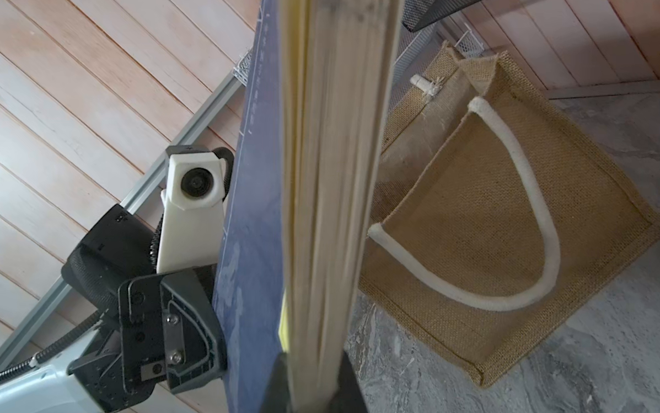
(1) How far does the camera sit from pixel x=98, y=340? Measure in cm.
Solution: 32.2 cm.
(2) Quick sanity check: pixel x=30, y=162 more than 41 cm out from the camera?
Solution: Yep.
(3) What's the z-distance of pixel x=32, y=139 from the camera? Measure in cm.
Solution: 60.1 cm.
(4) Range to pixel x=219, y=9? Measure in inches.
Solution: 24.5 in.
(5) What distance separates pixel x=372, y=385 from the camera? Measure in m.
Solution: 0.584 m.
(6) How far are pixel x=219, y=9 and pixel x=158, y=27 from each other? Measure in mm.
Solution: 109 mm.
